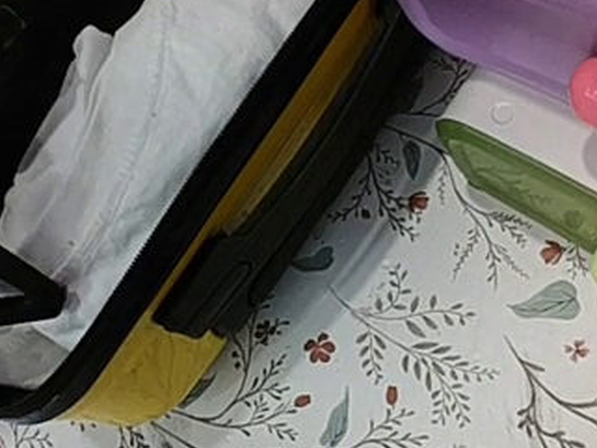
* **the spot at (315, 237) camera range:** 35.8 centimetres
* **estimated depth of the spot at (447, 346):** 30.2 centimetres
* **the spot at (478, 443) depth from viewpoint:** 27.9 centimetres
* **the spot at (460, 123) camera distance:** 25.8 centimetres
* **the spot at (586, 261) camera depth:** 28.4 centimetres
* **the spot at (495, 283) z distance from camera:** 30.2 centimetres
